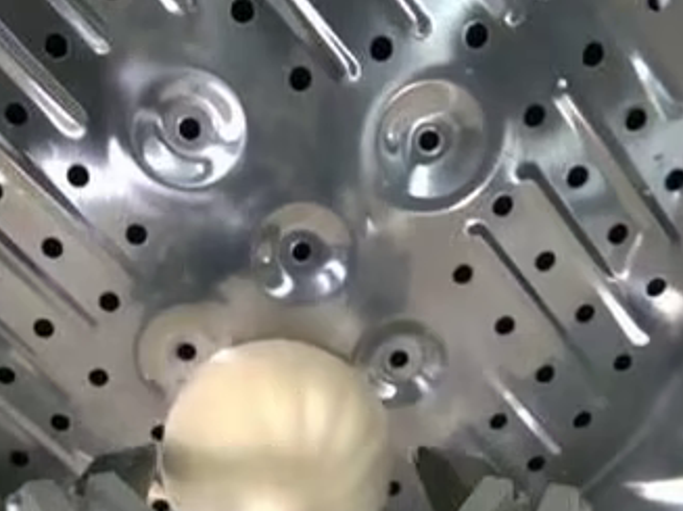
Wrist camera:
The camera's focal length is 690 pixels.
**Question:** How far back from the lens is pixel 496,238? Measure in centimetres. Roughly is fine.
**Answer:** 23 centimetres

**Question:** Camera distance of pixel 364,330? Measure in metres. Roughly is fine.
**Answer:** 0.24 metres

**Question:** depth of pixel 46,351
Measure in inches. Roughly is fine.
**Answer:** 9 inches

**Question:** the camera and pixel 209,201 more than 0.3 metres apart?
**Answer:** Nope

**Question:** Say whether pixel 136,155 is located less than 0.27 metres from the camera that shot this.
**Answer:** Yep

